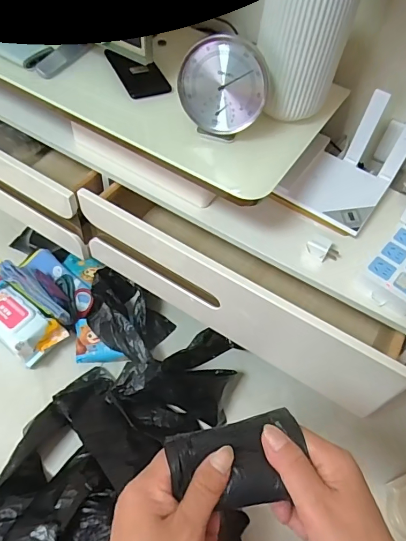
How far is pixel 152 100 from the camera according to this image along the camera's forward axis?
0.683 metres

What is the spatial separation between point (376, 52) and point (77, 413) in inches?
31.90

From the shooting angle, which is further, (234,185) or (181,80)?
(234,185)

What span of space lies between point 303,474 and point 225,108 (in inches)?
18.63

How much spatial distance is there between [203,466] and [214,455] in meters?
0.010

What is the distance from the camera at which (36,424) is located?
28.36 inches

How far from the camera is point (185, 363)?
0.835m

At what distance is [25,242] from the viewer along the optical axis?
0.987m

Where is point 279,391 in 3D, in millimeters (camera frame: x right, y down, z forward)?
(157, 247, 843)

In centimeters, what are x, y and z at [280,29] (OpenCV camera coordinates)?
(10.0, -31.2, 53.6)

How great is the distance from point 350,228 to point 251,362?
343mm

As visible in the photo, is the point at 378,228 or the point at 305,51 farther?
the point at 378,228

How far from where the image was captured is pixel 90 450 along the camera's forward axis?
2.277 feet

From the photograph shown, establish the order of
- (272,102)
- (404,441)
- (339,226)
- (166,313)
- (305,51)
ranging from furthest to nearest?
(166,313) → (404,441) → (339,226) → (272,102) → (305,51)

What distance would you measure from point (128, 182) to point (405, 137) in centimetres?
46.8

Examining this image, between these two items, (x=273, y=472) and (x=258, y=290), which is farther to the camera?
(x=258, y=290)

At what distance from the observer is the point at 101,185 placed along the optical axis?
77.1cm

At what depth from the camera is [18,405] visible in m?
0.789

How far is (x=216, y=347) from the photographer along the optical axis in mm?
857

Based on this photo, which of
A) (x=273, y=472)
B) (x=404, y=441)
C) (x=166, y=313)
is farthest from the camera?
(x=166, y=313)

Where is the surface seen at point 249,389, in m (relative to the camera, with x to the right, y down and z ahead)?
(0.097, 0.246, 0.851)

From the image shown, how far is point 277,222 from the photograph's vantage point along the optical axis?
713 mm

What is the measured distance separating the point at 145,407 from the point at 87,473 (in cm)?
15.7
